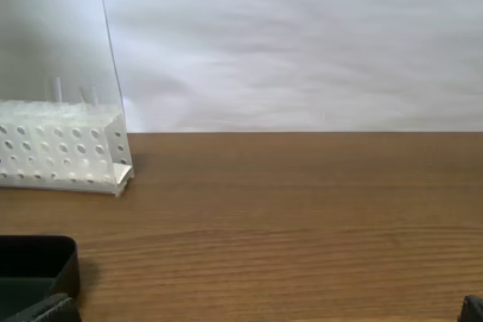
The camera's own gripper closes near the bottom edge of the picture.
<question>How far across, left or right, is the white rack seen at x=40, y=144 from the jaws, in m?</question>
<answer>0.283 metres left</answer>
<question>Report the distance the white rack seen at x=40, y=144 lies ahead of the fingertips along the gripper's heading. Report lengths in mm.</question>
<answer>About 318 millimetres</answer>
